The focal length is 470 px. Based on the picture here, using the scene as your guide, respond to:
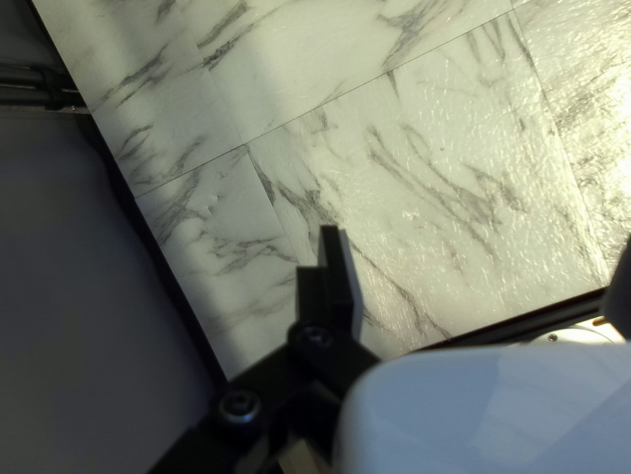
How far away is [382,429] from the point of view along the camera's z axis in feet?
0.23

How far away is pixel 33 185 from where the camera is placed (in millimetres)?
464

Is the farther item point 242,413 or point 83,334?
point 83,334

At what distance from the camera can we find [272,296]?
58.9 cm

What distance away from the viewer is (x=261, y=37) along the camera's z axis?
0.53 meters

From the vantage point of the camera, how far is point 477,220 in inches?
21.40

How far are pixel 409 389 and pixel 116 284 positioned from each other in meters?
0.51

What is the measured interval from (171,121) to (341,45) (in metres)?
0.21

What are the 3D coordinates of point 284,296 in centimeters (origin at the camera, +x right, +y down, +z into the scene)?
(-3.8, 7.3, 58.8)

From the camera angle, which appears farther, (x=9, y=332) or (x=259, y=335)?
(x=259, y=335)

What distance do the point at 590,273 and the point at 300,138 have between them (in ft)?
1.15

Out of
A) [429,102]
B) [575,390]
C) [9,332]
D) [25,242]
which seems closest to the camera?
[575,390]

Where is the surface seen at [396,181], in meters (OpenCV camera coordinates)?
(0.089, -0.062, 0.544)

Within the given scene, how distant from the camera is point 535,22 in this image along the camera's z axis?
49.6cm

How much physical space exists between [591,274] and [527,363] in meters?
0.53

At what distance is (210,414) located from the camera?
0.10 meters

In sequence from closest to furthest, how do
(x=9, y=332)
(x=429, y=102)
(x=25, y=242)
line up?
1. (x=9, y=332)
2. (x=25, y=242)
3. (x=429, y=102)

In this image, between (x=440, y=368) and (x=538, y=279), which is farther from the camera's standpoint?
(x=538, y=279)

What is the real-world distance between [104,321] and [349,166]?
1.027 feet

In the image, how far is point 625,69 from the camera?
0.50 m

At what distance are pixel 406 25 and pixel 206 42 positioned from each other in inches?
8.51

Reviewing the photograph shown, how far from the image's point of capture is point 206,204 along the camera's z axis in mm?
572

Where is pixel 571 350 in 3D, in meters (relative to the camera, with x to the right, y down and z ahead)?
(0.044, 0.020, 0.085)
